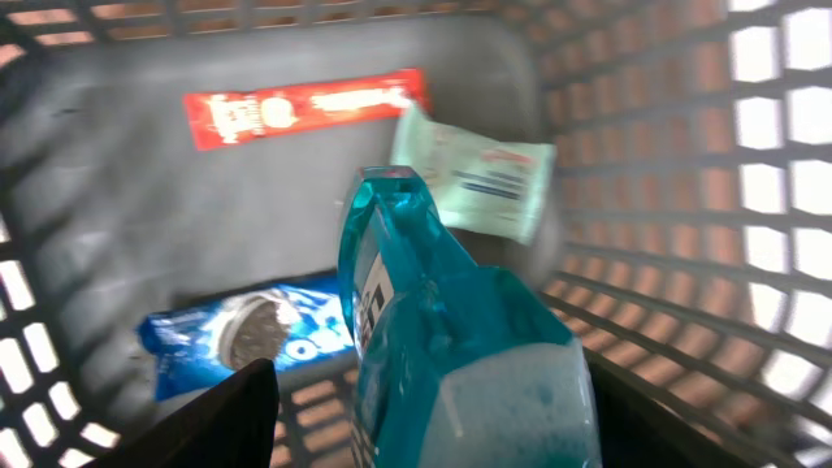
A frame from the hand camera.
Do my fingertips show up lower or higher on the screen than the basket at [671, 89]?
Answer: Lower
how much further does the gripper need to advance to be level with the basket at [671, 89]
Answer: 19.9 cm
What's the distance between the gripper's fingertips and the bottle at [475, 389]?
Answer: 3.7 cm
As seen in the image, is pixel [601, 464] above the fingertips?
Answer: No
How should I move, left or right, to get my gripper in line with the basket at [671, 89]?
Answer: Right
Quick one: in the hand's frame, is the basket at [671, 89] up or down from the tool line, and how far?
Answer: Up by 3.9 cm
